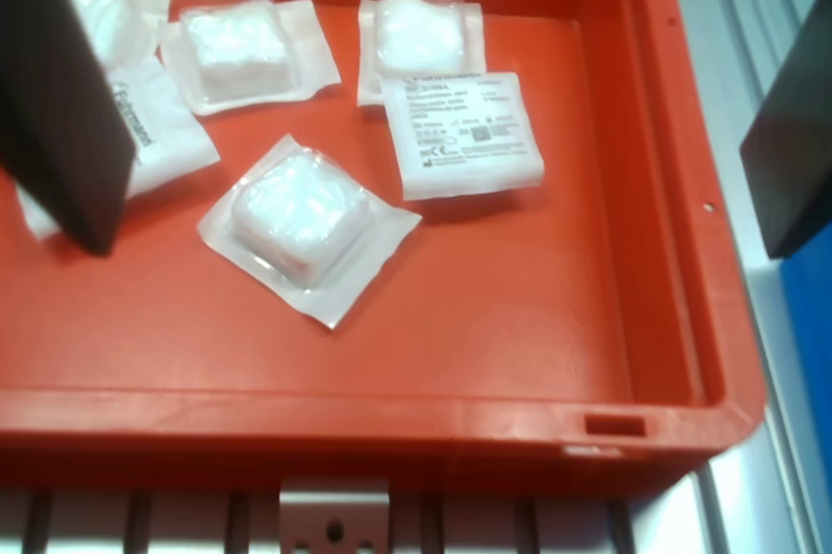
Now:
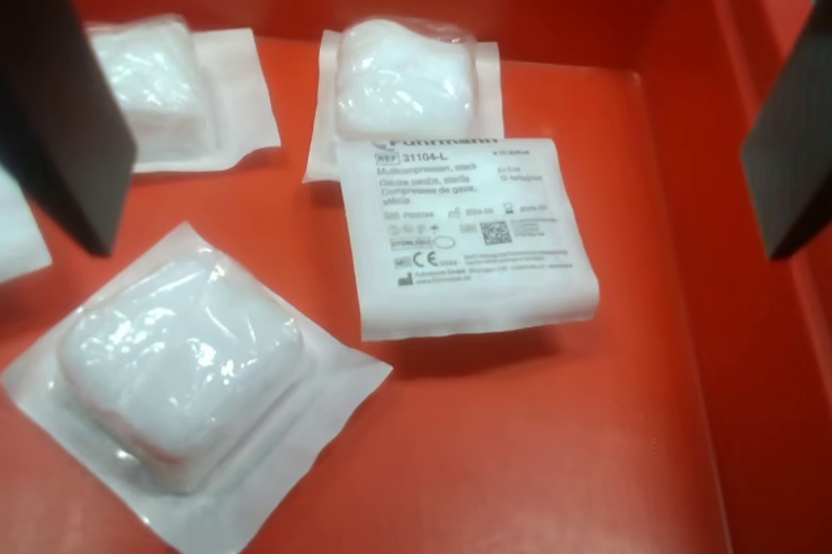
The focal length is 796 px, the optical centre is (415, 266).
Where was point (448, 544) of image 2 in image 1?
[457, 312]
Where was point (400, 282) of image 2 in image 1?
[424, 164]
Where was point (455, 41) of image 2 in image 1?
[451, 6]
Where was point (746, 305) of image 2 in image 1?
[628, 171]
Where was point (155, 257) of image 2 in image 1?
[272, 156]
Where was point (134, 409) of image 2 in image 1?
[282, 238]
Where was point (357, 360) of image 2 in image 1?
[399, 214]
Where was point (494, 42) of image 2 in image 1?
[478, 3]
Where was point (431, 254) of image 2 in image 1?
[442, 148]
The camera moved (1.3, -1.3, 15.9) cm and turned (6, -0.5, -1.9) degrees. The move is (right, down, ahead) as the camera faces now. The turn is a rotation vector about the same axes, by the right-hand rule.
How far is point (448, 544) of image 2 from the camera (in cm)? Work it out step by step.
In image 1: (457, 312)
Lens distortion: small
With the camera's turn undone = (457, 312) rotated by (-6, 0.5, 1.9) degrees = (462, 398)
Disparity in y = 398 - 544 = -146 px
Pixels from centre = 398 - 266 = 132 px
Depth = (focal length * move down - pixels from centre * move ahead) / disparity = (796 * (-1.3) - 132 * 15.9) / (-146) = (-1034.8 - 2098.8) / (-146) = -3133.6 / (-146) = 21.5 cm
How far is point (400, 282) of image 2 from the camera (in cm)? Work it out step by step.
In image 1: (424, 164)
Lens distortion: small
With the camera's turn undone = (424, 164) rotated by (-6, 0.5, 1.9) degrees = (433, 248)
Disparity in y = 248 - 282 = -34 px
Pixels from centre = 248 - 266 = -18 px
Depth = (focal length * move down - pixels from centre * move ahead) / disparity = (796 * (-1.3) - (-18) * 15.9) / (-34) = (-1034.8 - (-286.2)) / (-34) = -748.6 / (-34) = 22.0 cm
